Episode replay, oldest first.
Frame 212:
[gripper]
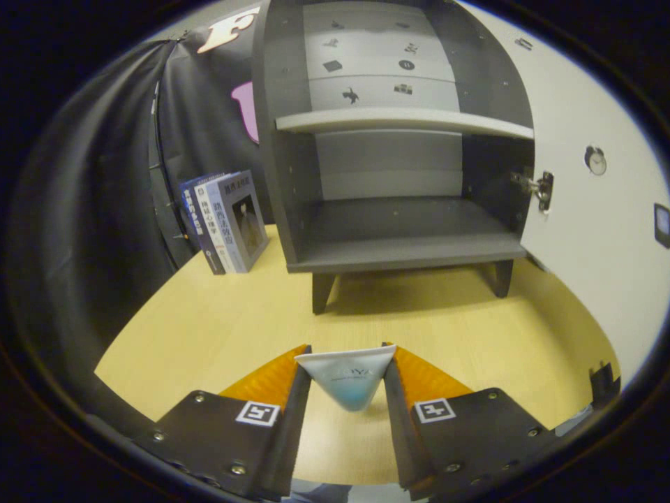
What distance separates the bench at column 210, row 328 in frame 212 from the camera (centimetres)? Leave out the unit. 39.6
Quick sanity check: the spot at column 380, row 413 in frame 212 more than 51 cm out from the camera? no
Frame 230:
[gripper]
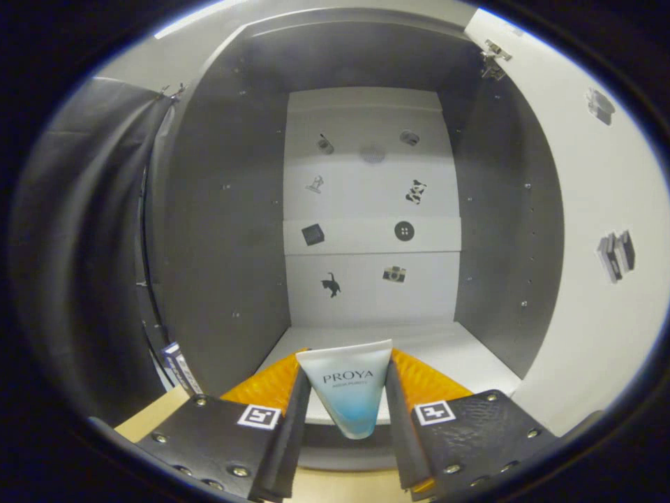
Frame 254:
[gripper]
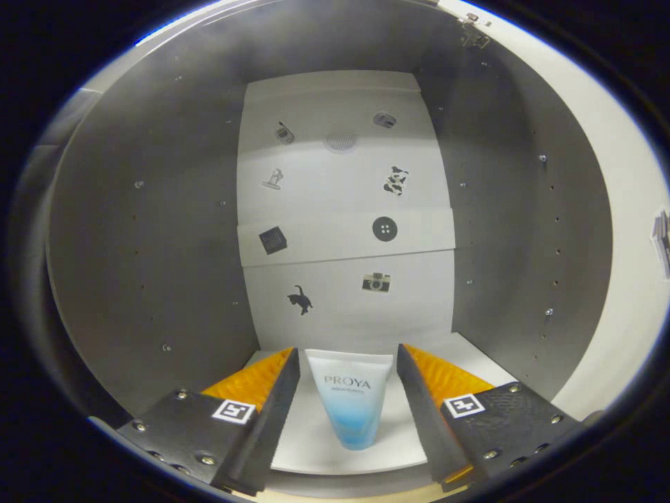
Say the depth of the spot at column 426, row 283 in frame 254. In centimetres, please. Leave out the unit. 35.3
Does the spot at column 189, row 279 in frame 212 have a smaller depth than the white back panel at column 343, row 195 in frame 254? no
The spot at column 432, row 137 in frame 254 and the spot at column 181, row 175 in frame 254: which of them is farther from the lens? spot at column 432, row 137 in frame 254
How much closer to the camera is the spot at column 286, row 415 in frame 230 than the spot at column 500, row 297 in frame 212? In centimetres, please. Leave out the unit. 29.1
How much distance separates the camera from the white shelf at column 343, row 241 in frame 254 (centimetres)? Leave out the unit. 35.3
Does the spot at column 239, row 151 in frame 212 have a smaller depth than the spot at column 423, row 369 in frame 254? no
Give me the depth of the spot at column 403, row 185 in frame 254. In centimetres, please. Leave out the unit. 35.3
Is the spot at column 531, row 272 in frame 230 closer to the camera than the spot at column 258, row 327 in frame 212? yes
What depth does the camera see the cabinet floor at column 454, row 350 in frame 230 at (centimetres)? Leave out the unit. 30.2
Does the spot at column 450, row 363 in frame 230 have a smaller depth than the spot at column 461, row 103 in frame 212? yes
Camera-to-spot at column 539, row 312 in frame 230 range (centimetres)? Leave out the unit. 18.1
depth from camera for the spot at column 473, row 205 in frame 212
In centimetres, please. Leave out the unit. 43.2
